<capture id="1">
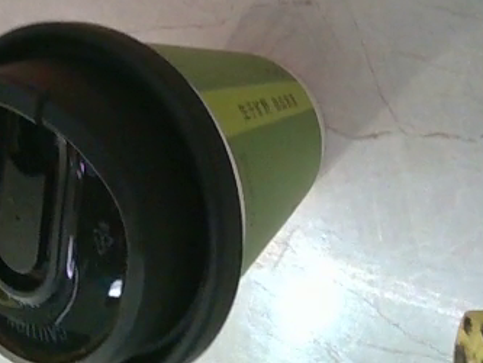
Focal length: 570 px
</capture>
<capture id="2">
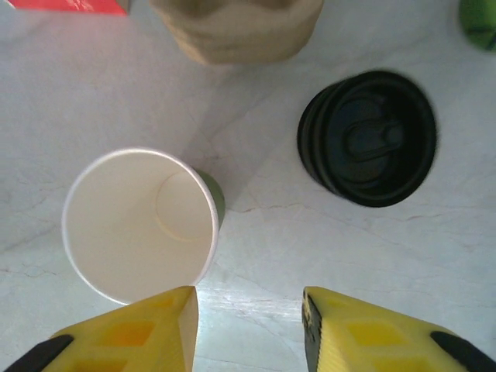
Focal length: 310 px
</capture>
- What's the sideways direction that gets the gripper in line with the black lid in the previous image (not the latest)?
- left
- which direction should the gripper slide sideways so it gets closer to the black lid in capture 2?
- right
